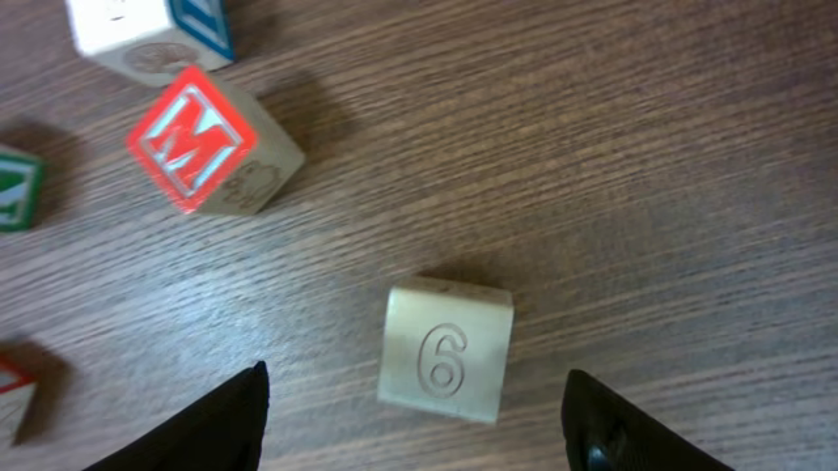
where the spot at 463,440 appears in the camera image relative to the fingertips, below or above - Below.
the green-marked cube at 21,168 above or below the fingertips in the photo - Above.
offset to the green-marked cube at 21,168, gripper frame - 0.143 metres left, 0.030 metres up, 0.076 metres forward.
